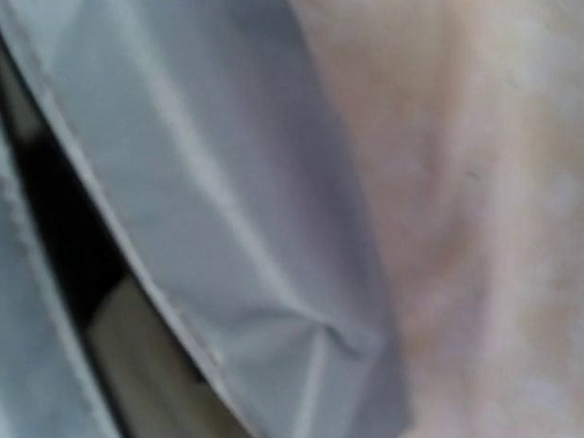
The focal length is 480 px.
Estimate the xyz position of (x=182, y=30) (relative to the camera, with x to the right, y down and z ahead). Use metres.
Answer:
(-0.038, -0.065, 0.158)

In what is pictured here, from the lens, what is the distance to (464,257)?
6.58 inches

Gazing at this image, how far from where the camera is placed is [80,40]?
16.6 cm

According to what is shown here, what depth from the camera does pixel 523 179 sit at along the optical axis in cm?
16.5

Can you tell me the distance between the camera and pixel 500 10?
0.160 m

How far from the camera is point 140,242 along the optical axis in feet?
0.560

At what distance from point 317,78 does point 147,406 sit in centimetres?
13.9

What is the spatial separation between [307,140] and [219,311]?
6.7 centimetres

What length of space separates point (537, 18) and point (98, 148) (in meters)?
0.171

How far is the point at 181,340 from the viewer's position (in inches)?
6.74

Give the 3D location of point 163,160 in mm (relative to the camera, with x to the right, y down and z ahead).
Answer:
(-45, -21, 165)

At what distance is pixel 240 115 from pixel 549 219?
119 mm

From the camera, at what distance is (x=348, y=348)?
0.161 m

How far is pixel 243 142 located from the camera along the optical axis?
0.522 feet

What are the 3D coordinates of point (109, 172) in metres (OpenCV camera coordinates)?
(-0.067, -0.017, 0.170)

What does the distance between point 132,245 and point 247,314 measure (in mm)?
50

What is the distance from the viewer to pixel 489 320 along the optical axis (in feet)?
0.554

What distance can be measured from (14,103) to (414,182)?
0.155 metres
